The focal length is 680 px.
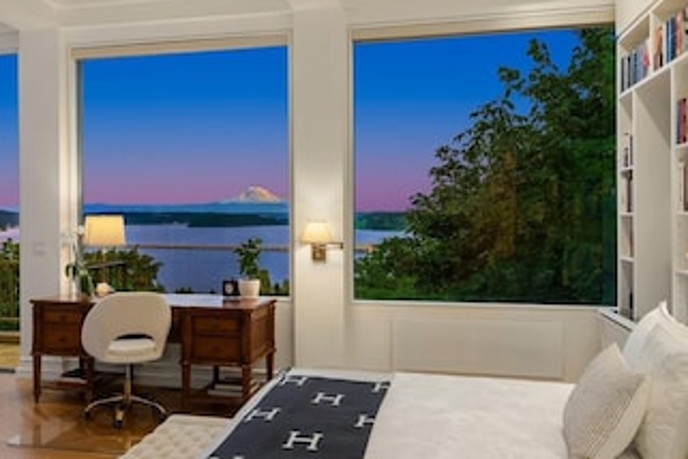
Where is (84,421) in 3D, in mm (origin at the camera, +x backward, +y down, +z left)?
(-4310, 1266, 1716)

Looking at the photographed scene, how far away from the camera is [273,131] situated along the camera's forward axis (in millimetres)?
6578

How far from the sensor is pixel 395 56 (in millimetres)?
6687

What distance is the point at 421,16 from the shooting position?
16.7ft

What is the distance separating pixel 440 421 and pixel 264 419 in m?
0.63

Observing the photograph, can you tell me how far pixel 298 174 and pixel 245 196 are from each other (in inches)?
52.6

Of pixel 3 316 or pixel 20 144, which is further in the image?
pixel 3 316

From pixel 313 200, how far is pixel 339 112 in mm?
671

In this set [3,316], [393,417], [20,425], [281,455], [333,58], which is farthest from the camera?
[3,316]

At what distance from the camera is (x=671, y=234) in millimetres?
4236

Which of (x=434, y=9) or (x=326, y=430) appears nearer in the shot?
(x=326, y=430)

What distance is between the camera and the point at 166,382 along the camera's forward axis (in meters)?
5.30

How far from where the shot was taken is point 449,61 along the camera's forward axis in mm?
6419

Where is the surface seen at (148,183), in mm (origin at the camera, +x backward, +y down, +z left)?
(-6716, -466, 1992)

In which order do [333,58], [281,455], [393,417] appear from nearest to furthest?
1. [281,455]
2. [393,417]
3. [333,58]

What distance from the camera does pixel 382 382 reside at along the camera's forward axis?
3071mm

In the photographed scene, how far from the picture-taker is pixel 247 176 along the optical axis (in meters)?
6.52

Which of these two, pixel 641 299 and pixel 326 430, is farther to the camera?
pixel 641 299

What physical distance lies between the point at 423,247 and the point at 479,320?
767mm

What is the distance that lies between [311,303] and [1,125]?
5.10m

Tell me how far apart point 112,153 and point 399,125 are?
2.80 metres

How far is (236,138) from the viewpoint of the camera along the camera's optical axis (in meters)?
6.96

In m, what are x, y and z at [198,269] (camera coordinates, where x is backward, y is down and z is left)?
(-5.82, 0.35, 1.29)
